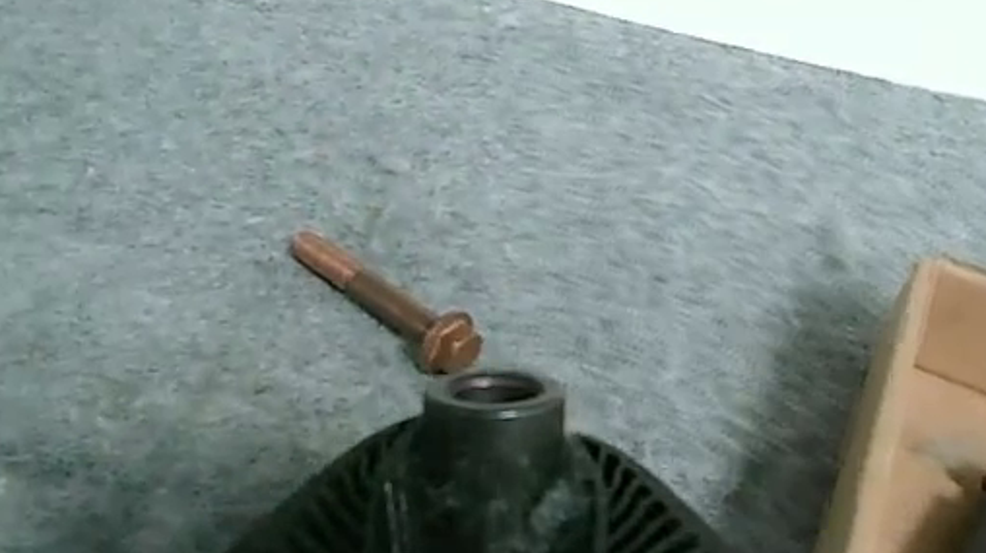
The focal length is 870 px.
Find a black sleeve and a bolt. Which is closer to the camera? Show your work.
Black sleeve: pixel (493, 517), depth ≈ 10.7 cm
Bolt: pixel (387, 303), depth ≈ 25.6 cm
Comparison: 10.7 < 25.6
Answer: black sleeve
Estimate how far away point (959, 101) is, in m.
0.424
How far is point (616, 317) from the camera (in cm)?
27.8
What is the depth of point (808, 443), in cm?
25.2
